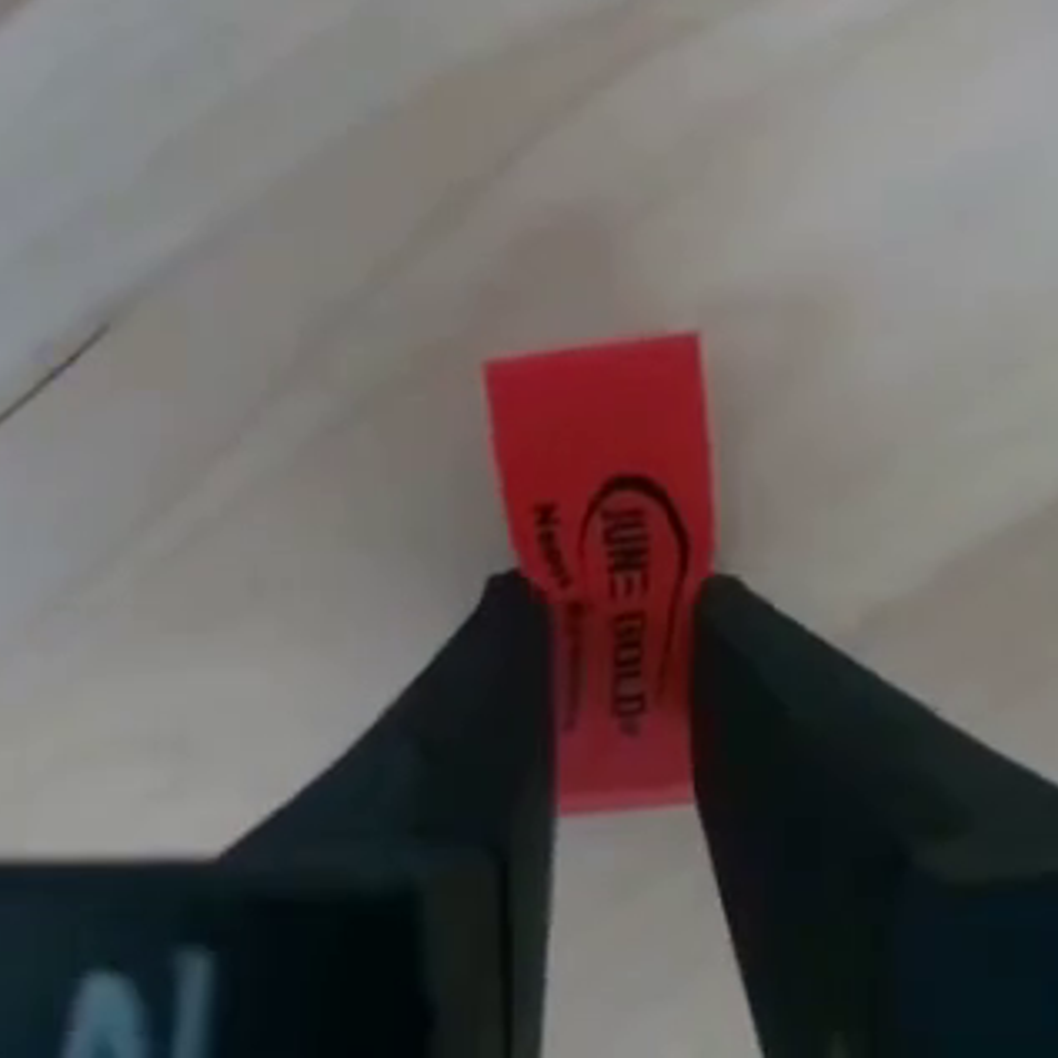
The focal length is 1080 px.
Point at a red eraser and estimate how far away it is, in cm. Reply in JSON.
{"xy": [602, 542], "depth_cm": 9.7}
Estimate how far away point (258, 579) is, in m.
0.101
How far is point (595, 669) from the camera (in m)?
0.100
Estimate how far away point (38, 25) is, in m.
0.089
